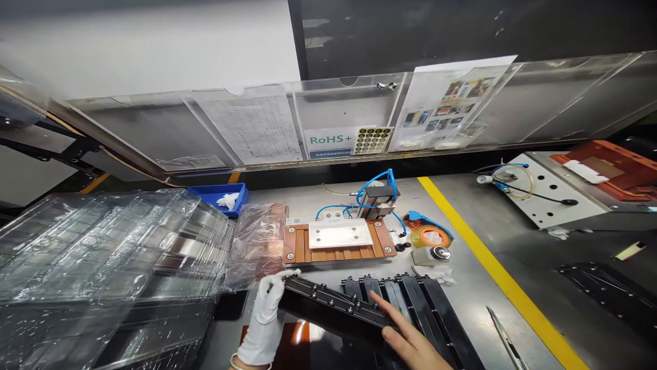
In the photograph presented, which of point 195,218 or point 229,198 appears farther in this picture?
point 229,198

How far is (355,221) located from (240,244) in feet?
1.244

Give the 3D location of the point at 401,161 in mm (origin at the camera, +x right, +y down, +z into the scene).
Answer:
(826, -351, 1967)

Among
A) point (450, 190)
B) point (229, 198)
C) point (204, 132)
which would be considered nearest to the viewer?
point (204, 132)

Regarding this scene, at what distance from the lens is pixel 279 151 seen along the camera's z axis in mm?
553

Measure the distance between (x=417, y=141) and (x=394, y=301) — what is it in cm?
58.5

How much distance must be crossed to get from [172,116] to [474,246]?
1001mm

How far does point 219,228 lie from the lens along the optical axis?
0.484m

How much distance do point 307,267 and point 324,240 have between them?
6.51 inches

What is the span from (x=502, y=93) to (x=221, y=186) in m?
1.206

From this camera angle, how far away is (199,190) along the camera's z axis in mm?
686

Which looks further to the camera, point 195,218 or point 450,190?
point 450,190

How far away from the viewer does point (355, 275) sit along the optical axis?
499mm

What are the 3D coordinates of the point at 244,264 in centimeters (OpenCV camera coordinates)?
(-22.6, 28.3, 44.0)

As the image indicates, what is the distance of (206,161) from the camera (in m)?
0.556

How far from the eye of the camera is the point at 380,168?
2.135 meters

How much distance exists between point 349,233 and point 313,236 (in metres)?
0.102

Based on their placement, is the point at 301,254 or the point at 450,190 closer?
the point at 301,254

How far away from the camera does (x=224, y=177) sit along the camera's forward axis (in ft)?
6.396

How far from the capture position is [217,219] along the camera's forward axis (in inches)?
18.95

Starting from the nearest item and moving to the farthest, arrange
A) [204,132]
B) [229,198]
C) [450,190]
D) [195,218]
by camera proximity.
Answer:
[195,218]
[204,132]
[229,198]
[450,190]

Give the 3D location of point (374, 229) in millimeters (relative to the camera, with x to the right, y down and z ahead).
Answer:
(136, 176, 506)

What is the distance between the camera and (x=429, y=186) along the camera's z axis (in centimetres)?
74.0
